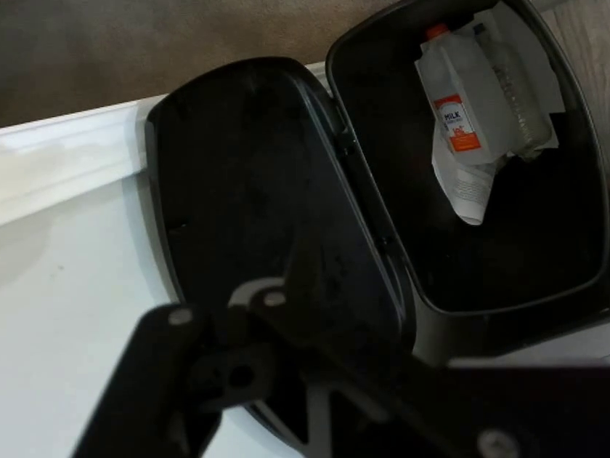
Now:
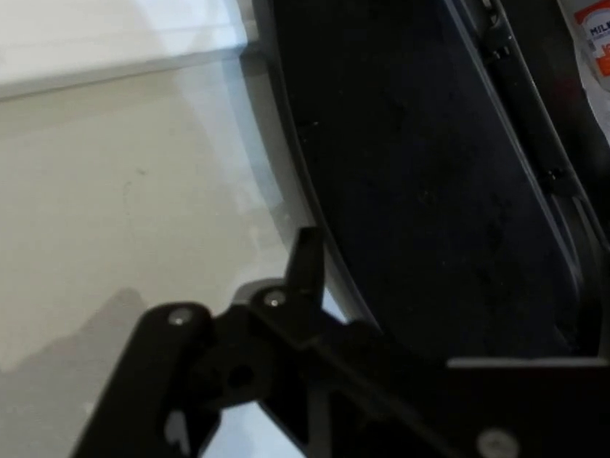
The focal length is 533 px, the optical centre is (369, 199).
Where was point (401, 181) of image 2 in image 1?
[256, 251]
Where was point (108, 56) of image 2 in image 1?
[45, 199]
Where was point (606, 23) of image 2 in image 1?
[455, 113]
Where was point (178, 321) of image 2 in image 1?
on the gripper
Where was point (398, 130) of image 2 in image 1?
[258, 213]
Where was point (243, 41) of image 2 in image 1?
[137, 169]
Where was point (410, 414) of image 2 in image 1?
on the gripper
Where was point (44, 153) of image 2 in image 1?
[3, 263]
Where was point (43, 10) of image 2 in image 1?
[7, 177]
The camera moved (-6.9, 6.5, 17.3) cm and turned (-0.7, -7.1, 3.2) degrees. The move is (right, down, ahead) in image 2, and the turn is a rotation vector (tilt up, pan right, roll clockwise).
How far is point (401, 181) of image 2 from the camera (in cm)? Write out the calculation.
Same point in image 1: (256, 251)
Lens distortion: small
With the camera's turn undone = (256, 251) rotated by (0.7, 7.1, -3.2) degrees = (326, 248)
Shift in x = 326 - 401 = -75 px
Pixels from centre = 326 - 369 = -43 px
Depth = (focal length × move right - pixels from centre × move ahead) / shift = (533 × (-6.9) - (-43) × 17.3) / (-75) = (-3677.7 - (-743.9)) / (-75) = -2933.8 / (-75) = 39.1 cm
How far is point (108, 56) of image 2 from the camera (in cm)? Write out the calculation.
Same point in image 1: (45, 199)
Lens distortion: small
With the camera's turn undone = (45, 199) rotated by (0.7, 7.1, -3.2) degrees = (130, 208)
Shift in y = 208 - 56 = 152 px
Pixels from centre = 208 - 199 = 9 px
Depth = (focal length × move down - pixels from centre × move ahead) / shift = (533 × 6.5 - 9 × 17.3) / 152 = (3464.5 - 155.7) / 152 = 3308.8 / 152 = 21.8 cm
